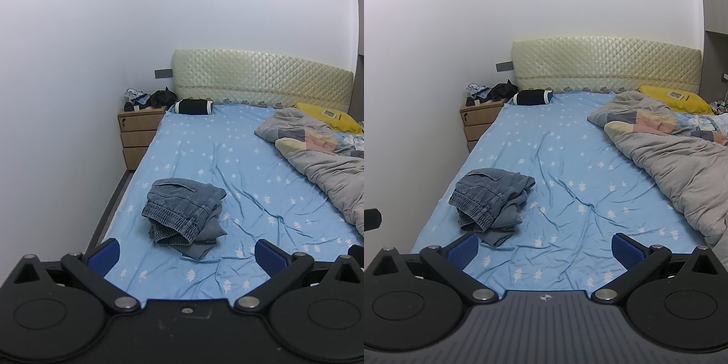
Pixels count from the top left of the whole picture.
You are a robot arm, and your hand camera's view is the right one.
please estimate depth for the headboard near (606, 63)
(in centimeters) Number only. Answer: 154.6
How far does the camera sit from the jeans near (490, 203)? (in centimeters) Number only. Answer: 62.7
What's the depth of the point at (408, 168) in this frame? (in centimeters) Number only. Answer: 110.4
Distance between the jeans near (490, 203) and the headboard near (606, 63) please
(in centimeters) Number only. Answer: 158.3
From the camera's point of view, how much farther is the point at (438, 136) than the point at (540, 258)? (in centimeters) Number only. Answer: 81.8
